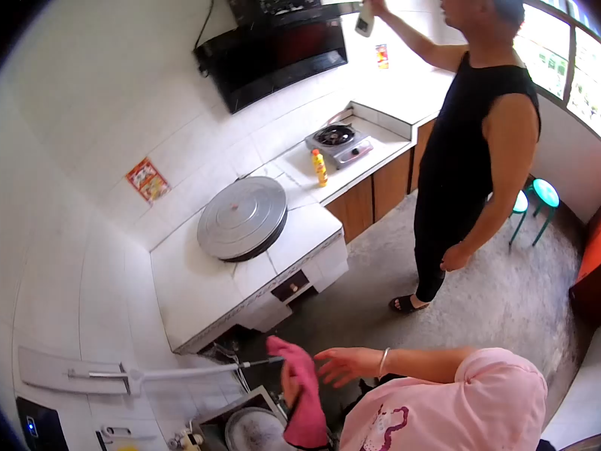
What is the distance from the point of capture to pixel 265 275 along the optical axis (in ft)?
3.53

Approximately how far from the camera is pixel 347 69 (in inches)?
62.50

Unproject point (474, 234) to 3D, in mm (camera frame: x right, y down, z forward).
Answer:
(524, 19, 555)

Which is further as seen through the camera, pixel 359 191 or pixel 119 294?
pixel 359 191

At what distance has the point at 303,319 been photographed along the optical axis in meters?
1.69

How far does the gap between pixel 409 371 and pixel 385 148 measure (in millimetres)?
1307

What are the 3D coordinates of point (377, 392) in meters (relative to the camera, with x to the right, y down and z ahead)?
(0.171, 0.376, 0.402)

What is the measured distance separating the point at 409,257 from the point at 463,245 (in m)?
0.96

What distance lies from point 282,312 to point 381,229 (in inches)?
38.49

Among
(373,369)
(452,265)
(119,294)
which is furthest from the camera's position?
(119,294)

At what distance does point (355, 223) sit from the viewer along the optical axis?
1.72 metres

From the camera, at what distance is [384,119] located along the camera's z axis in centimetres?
142.1

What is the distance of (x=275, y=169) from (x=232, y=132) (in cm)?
40.4

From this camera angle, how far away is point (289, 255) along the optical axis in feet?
3.60

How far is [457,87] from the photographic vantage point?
51.0cm

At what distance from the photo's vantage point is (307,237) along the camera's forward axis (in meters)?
1.14

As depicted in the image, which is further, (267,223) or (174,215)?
(174,215)

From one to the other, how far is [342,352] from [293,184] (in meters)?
1.14

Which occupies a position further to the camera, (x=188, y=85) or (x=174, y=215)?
(x=174, y=215)

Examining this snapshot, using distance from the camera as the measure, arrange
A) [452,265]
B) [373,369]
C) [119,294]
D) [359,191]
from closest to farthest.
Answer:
[373,369] < [452,265] < [119,294] < [359,191]

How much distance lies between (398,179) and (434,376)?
151.1cm

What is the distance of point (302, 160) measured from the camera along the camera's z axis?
1.56 m

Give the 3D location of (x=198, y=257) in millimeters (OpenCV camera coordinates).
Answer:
(-571, 169, 1198)
